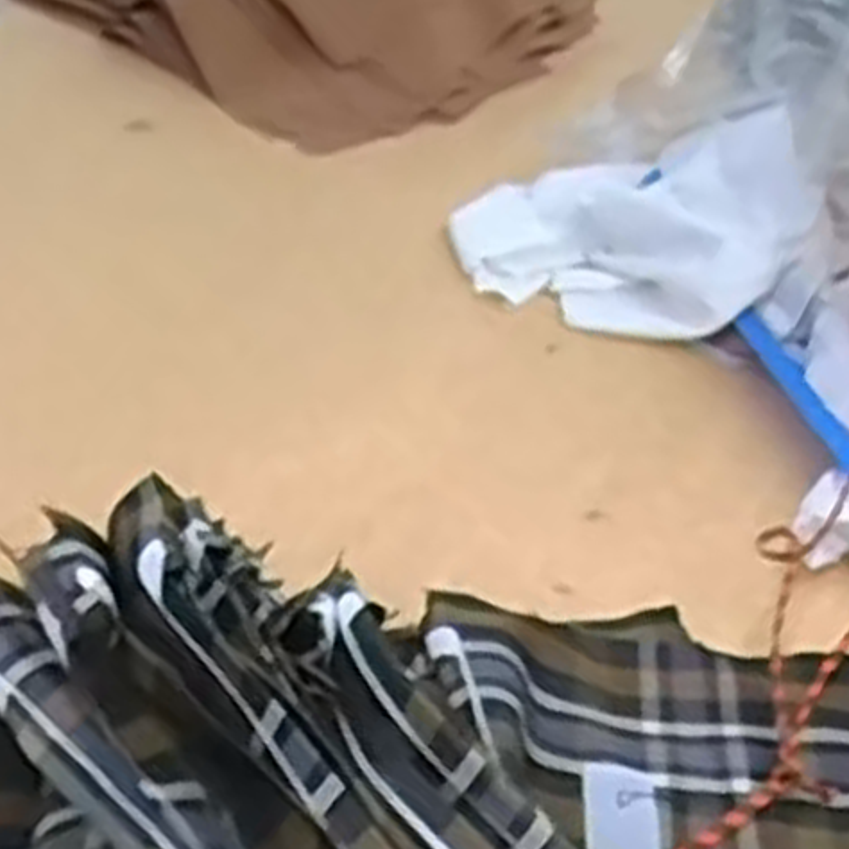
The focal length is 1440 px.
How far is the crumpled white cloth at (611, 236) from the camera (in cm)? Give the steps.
Endpoints: (473, 288), (818, 190)
Physical size: about 18.0 cm
Apparent size = sqrt((818 - 473)^2 + (288 - 190)^2) = 359 px
Distance = focal length * physical size / apparent size = 1440 * 18.0 / 359 = 72.2 cm
